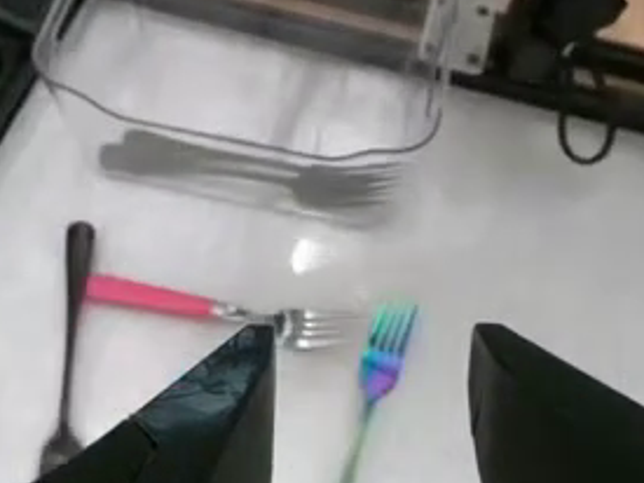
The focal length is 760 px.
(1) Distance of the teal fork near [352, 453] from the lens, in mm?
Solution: 461 mm.
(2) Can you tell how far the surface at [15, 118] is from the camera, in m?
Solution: 0.561 m.
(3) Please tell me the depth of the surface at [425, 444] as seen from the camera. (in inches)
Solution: 18.5 in.
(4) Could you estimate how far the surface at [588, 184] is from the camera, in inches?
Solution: 22.6 in.
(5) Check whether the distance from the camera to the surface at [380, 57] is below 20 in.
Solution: No.
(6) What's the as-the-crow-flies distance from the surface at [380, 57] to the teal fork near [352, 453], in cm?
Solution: 31.8 cm.
